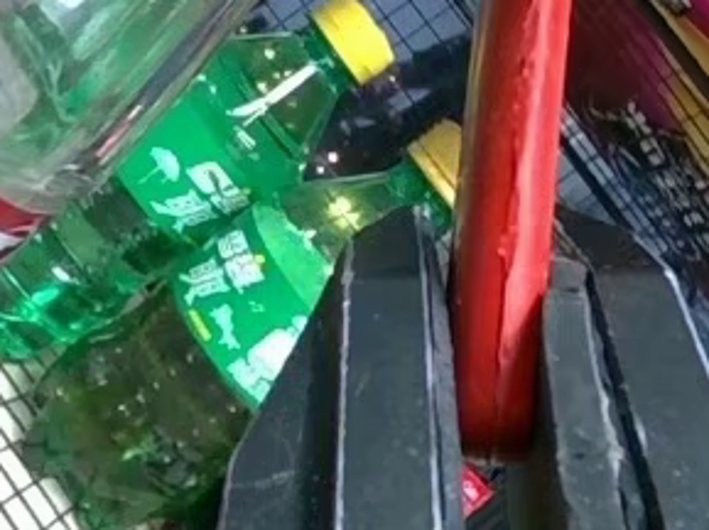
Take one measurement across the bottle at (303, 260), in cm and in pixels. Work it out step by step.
True span ≈ 15.4 cm
Opposite edges: (70, 494), (441, 123)
Span in the image = √((441 - 70)² + (494 - 123)²) = 525 px
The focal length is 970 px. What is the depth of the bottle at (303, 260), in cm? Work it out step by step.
Depth = focal length × true span / span in the image = 970 × 15.4 / 525 = 28.5 cm
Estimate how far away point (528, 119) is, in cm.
7.7
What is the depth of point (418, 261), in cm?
8.2
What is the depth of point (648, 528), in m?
0.061
